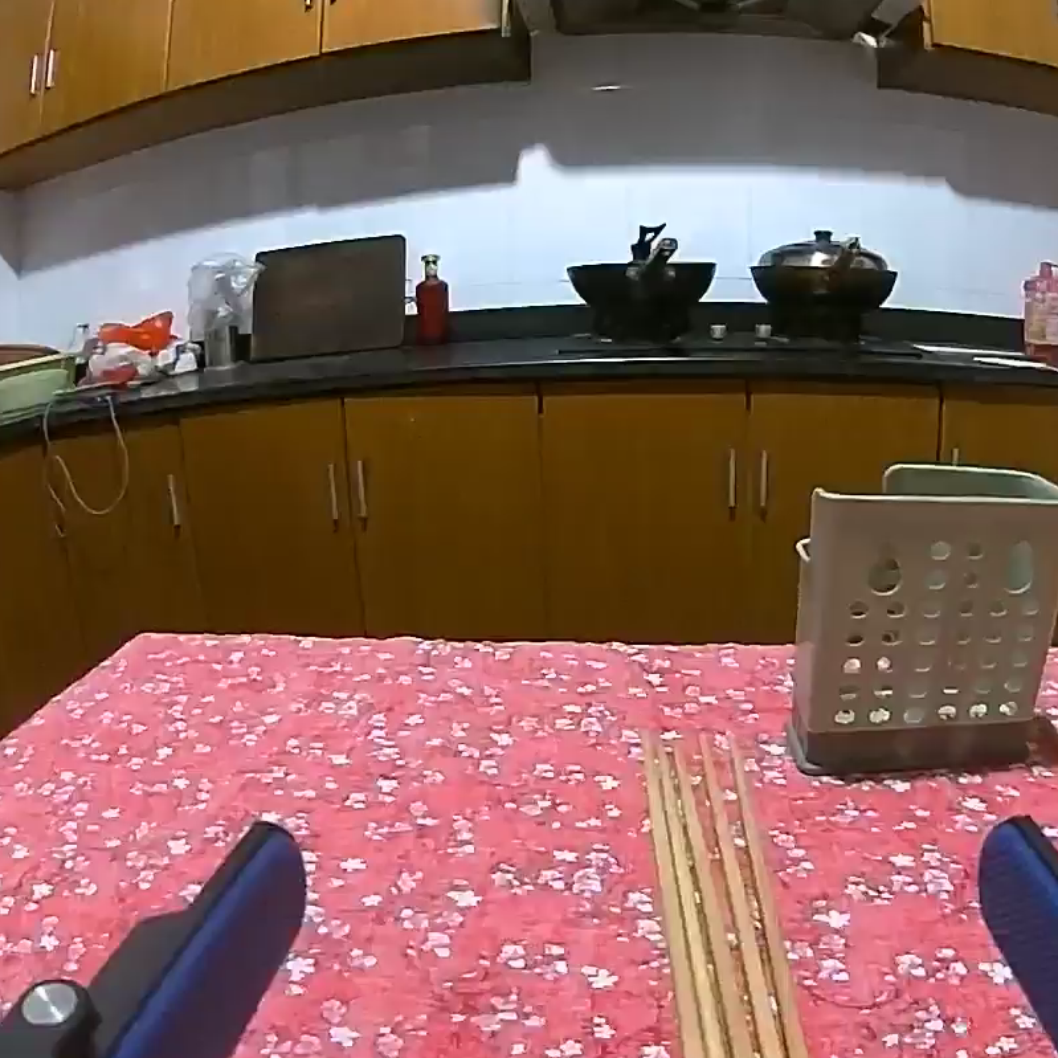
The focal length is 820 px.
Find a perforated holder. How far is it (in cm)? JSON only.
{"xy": [931, 580], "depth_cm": 35.9}
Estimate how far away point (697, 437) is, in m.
1.461
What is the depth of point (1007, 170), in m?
1.776
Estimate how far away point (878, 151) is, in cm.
177.1
